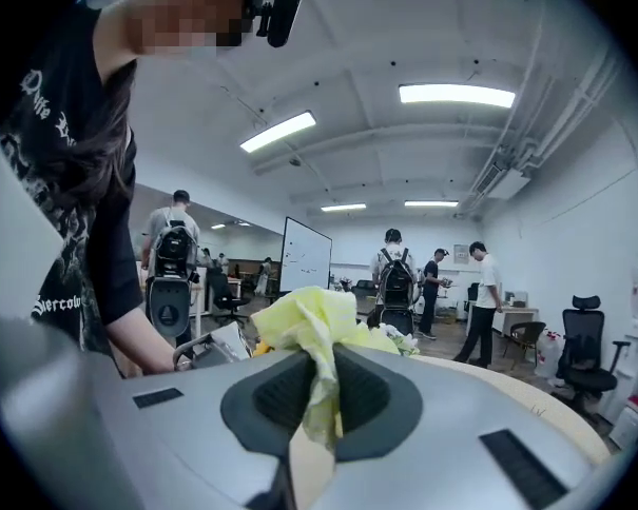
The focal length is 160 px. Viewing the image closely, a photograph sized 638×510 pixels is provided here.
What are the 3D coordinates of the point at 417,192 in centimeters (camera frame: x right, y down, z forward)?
(241.3, -159.1, 344.8)

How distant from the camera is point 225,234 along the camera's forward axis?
4.673 m

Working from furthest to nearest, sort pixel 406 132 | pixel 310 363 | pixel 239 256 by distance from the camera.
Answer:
pixel 239 256, pixel 406 132, pixel 310 363

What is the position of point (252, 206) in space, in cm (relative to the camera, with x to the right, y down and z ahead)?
(-165.9, -123.5, 377.2)

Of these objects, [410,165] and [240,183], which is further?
[240,183]

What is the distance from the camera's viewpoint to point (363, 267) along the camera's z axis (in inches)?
187.77

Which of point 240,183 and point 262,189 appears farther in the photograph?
point 262,189

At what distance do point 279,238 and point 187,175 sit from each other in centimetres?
283.4

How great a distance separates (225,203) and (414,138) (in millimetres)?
3921

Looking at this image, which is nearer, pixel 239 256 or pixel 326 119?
pixel 326 119

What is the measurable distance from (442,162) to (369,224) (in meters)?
2.769

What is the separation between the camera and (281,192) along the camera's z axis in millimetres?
4439

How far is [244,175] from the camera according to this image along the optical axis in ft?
11.235

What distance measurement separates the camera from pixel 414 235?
4.308 m

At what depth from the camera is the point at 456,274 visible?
11.683 feet

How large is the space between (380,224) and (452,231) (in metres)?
2.246

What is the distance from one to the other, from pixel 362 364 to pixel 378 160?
11.672 ft

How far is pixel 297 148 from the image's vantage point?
2751mm

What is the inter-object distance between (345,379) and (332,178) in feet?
13.416

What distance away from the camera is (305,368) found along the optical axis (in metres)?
0.078

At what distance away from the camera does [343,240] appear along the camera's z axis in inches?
200.65

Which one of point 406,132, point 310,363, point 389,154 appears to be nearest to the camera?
point 310,363

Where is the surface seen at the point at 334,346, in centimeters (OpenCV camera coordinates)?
(1.0, 5.9, 9.3)
